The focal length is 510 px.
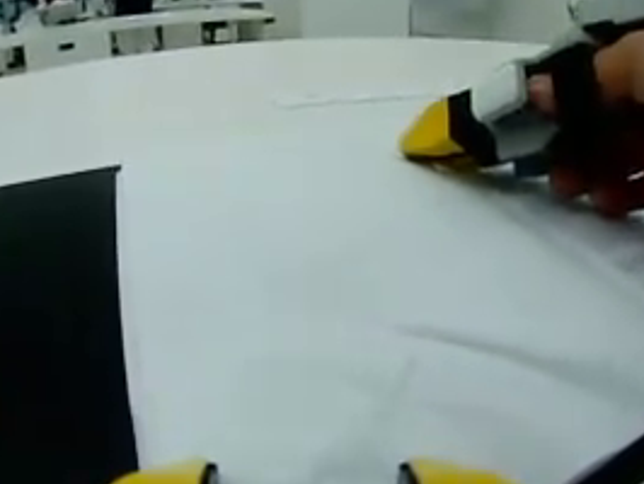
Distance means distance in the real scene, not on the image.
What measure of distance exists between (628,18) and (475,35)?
3.42 meters

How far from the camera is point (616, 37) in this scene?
19.5 cm

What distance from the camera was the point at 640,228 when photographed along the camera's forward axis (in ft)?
0.75

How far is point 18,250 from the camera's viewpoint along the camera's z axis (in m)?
0.23

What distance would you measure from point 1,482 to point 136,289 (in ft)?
0.33

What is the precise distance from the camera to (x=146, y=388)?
0.486 ft

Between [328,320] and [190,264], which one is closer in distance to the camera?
[328,320]

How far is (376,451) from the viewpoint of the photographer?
4.96 inches

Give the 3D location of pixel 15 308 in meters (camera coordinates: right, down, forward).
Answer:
(-0.128, 0.028, 0.184)

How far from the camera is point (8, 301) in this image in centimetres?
18.8

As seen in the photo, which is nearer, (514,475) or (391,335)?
(514,475)

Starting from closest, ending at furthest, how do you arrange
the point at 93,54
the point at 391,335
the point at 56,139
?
the point at 391,335
the point at 56,139
the point at 93,54

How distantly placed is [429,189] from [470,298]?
10.3 centimetres

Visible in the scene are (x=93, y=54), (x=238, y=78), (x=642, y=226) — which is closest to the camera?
(x=642, y=226)

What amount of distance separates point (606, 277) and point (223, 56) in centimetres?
75.7

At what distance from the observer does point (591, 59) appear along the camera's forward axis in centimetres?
19.2

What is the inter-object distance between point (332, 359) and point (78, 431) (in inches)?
3.27

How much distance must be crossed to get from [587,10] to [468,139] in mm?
91

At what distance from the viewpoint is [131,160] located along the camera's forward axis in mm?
340

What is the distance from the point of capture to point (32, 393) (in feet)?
0.47

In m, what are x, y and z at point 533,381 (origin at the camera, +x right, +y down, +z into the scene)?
(0.066, 0.043, 0.144)

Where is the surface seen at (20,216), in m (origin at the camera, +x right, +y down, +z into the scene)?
(-0.177, -0.015, 0.261)

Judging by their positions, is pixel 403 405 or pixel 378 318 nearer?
pixel 403 405
